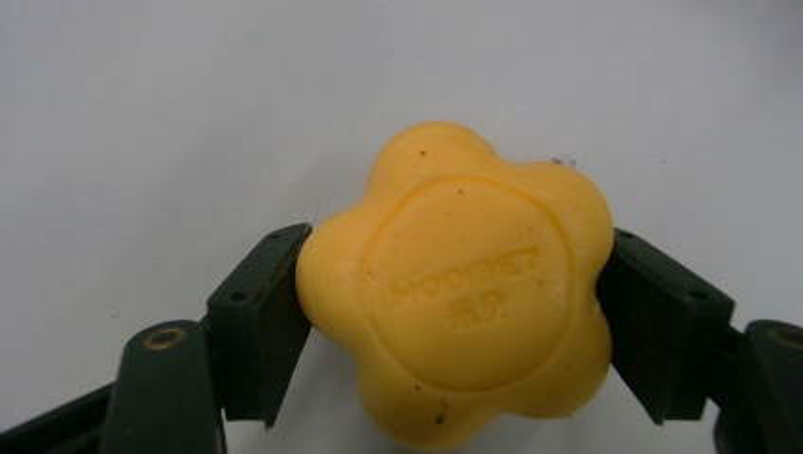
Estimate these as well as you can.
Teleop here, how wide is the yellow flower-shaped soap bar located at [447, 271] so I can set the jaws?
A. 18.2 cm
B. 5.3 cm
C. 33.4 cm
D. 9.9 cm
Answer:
B.
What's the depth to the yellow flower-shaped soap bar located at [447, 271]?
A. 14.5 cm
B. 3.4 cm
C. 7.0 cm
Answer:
C.
